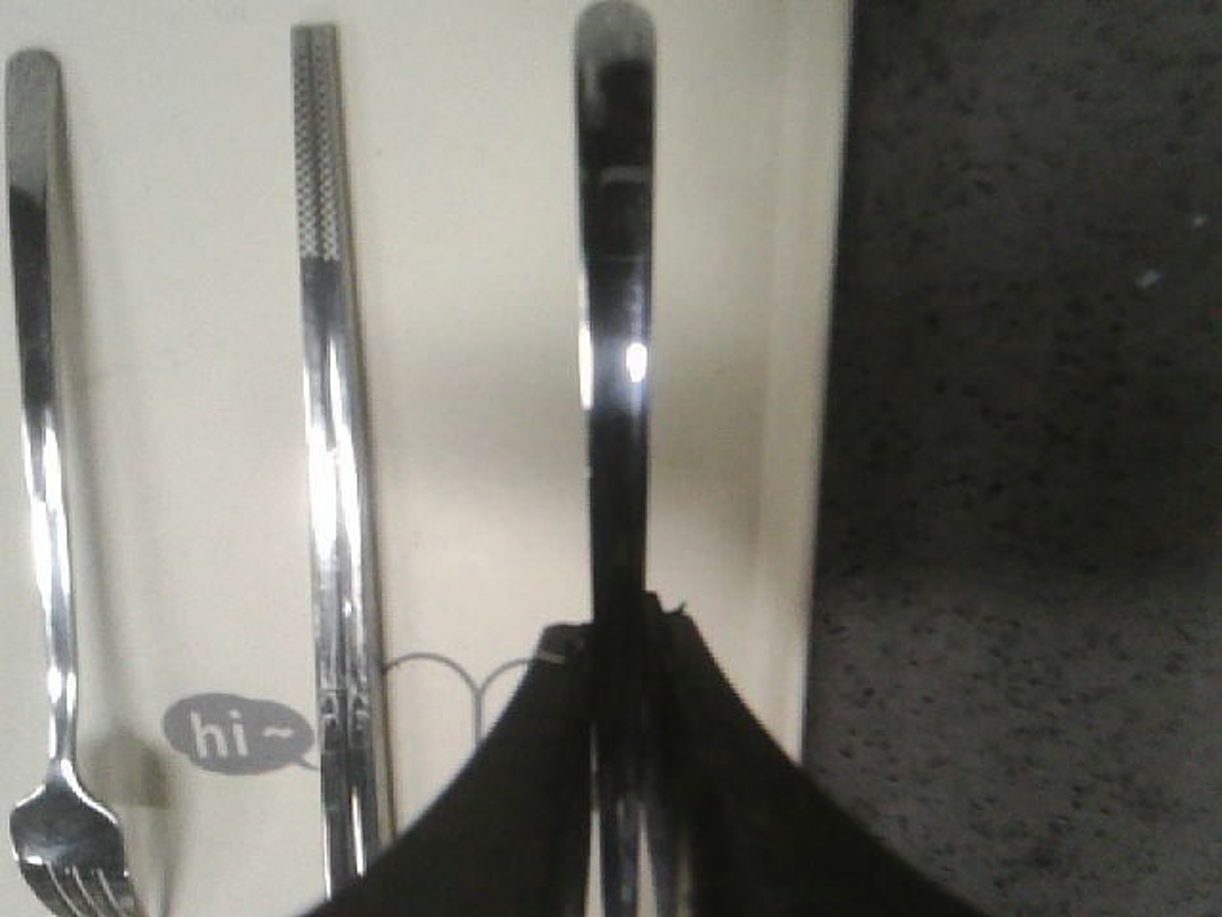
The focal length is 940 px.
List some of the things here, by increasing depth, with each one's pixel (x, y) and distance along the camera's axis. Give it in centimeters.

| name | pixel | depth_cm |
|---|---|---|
| silver fork | [67, 845] | 18.9 |
| silver metal chopsticks | [354, 744] | 19.4 |

